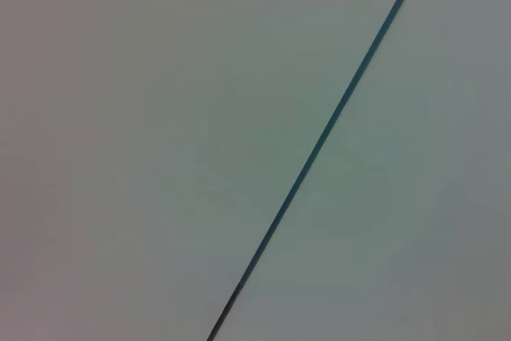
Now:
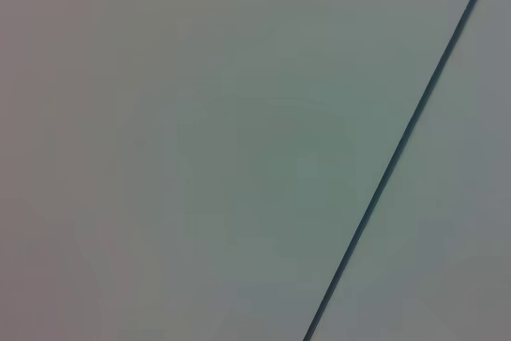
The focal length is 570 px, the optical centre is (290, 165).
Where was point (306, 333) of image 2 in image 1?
[263, 238]
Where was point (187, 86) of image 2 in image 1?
out of view
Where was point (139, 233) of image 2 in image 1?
[103, 130]
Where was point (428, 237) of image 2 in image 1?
[387, 150]
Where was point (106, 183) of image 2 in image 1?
[72, 77]
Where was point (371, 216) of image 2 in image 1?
[334, 127]
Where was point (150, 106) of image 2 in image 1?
[120, 1]
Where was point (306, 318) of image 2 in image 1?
[264, 224]
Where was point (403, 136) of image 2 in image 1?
[371, 49]
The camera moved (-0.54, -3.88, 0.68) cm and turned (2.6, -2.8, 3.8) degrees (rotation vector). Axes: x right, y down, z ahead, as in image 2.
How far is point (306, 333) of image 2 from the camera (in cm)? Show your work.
Same point in image 1: (263, 238)
Lens distortion: small
Without the rotation = (263, 238) rotated by (-2.6, 2.8, -3.8) degrees = (297, 265)
Shift in y = 265 - 333 = -68 px
Pixels from centre = 265 - 165 = 100 px
Depth = (focal length * move down - pixels from centre * move ahead) / shift = (570 * (-3.88) - 100 * 0.68) / (-68) = (-2211.6 - 68) / (-68) = -2279.6 / (-68) = 33.5 cm
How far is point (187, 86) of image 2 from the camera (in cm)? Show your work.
Same point in image 1: out of view, so can't triangulate
Depth ≈ 32.8 cm
